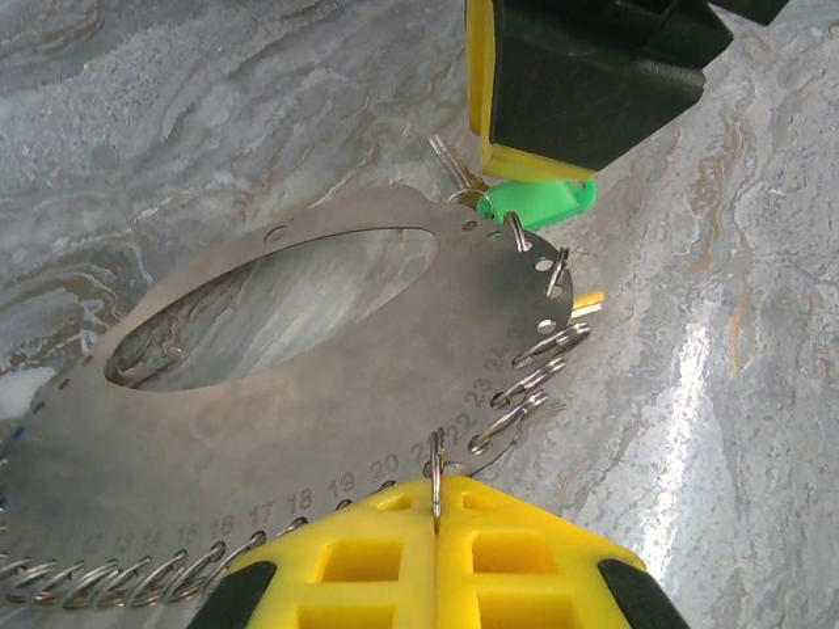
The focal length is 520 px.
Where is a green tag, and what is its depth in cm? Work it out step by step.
Pixel: (543, 203)
Edge pixels: (477, 206), (593, 204)
Apparent span = sqrt((593 - 477)^2 + (206 - 204)^2) = 116 px
Physical span ≈ 4.5 cm
Distance from the camera = focal length * physical span / apparent span = 520 * 4.5 / 116 = 20.2 cm
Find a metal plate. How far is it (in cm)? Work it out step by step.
Pixel: (123, 475)
Edge pixels: (8, 464), (569, 282)
Apparent span = sqrt((569 - 8)^2 + (464 - 282)^2) = 590 px
Physical span ≈ 18.5 cm
Distance from the camera = focal length * physical span / apparent span = 520 * 18.5 / 590 = 16.3 cm
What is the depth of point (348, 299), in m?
0.186
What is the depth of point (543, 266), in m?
0.154
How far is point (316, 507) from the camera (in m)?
0.147
